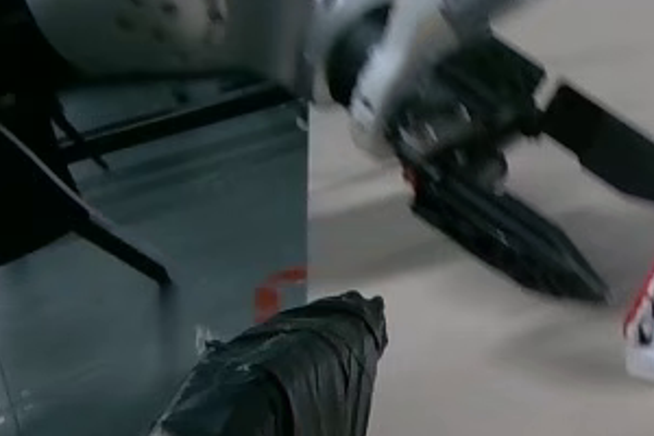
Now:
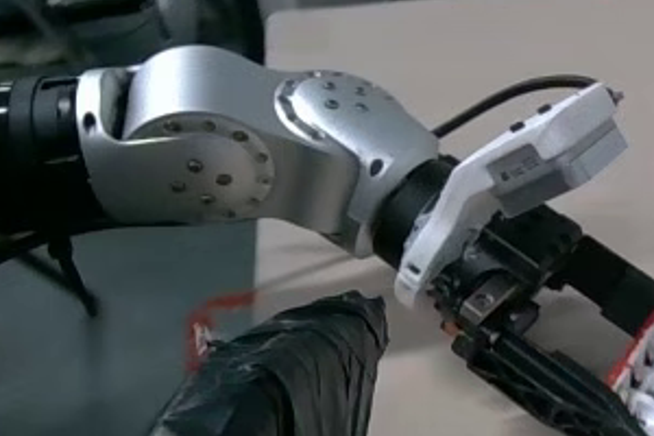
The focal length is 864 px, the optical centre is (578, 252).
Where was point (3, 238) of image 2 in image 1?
moved
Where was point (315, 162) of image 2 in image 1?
moved
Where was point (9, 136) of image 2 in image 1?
moved
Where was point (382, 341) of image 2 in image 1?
on the gripper
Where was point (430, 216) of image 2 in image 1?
moved
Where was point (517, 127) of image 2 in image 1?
moved
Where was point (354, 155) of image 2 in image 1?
moved
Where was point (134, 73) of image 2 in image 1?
moved
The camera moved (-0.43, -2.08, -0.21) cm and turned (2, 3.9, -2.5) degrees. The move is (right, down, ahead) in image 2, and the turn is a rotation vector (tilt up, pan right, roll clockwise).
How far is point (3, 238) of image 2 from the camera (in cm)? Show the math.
Same point in image 1: it moved, so can't triangulate
Depth ≈ 30.9 cm
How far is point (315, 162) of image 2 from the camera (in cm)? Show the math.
Same point in image 1: it moved, so can't triangulate
Depth ≈ 31.7 cm
